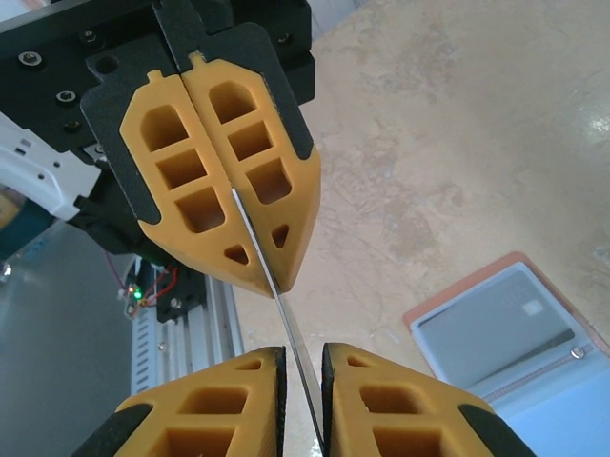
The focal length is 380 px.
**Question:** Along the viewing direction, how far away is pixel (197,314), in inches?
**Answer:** Approx. 17.1 in

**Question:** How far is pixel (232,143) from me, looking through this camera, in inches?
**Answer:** Approx. 3.9 in

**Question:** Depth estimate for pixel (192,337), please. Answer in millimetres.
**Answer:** Approx. 421 mm

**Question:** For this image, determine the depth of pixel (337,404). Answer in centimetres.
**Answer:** Approx. 6.5 cm

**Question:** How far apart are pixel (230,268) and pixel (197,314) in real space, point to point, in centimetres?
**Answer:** Approx. 36.3 cm

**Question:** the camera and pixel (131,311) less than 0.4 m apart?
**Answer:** Nope

